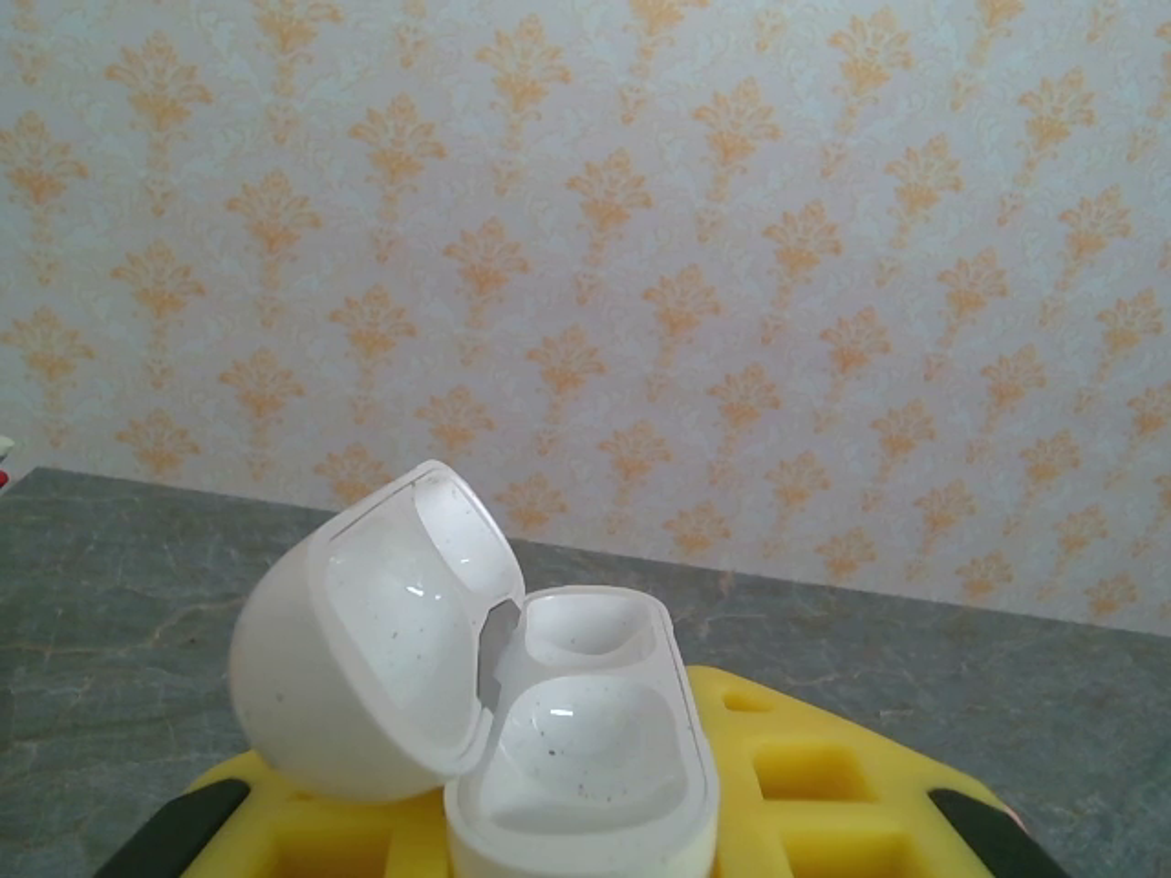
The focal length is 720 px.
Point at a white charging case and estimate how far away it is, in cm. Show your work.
Pixel: (396, 668)
Edges: (276, 565), (715, 843)
Apparent span = √((715 - 276)² + (843 - 565)²) = 520 px
Real span ≈ 4.1 cm
Distance = focal length × real span / apparent span = 720 × 4.1 / 520 = 5.7 cm
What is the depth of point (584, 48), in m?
0.447
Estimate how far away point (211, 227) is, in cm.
47.4
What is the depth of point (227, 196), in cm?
46.7
